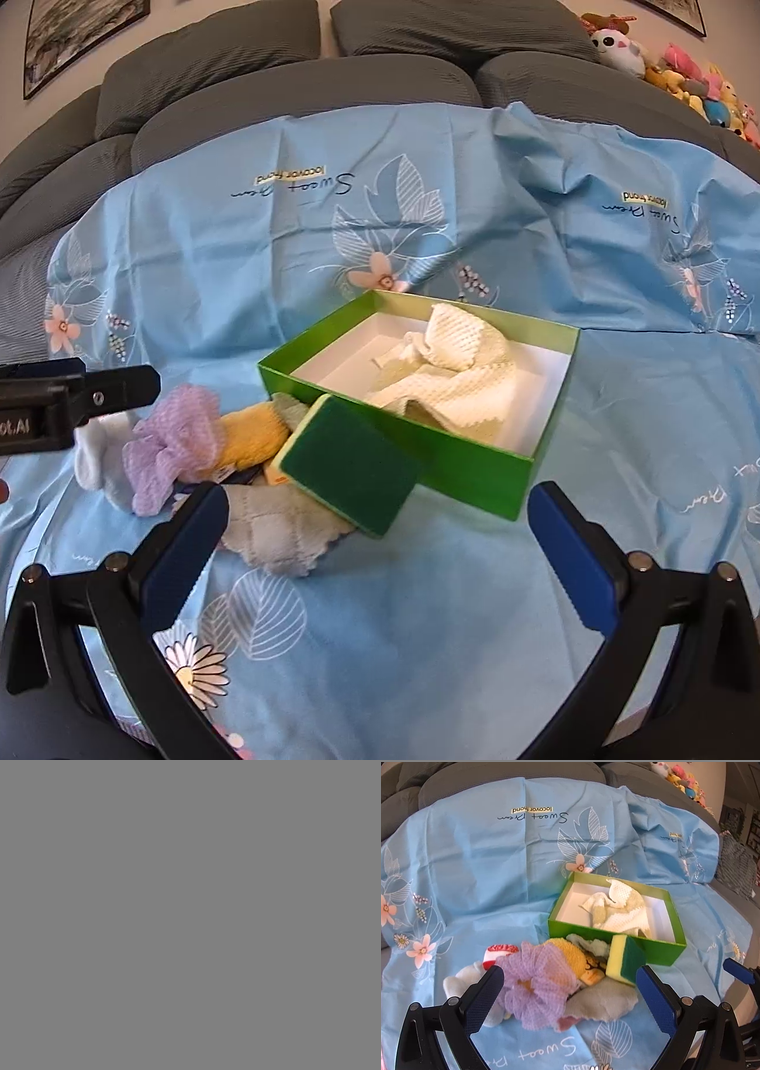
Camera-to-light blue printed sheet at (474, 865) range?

0.331 m.

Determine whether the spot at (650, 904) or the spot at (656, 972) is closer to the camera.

The spot at (656, 972) is nearer.

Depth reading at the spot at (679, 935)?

The camera is 0.284 m from the spot at (679, 935).

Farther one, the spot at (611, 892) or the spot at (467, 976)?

The farther one is the spot at (611, 892).

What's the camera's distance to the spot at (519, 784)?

About 0.308 m from the camera.

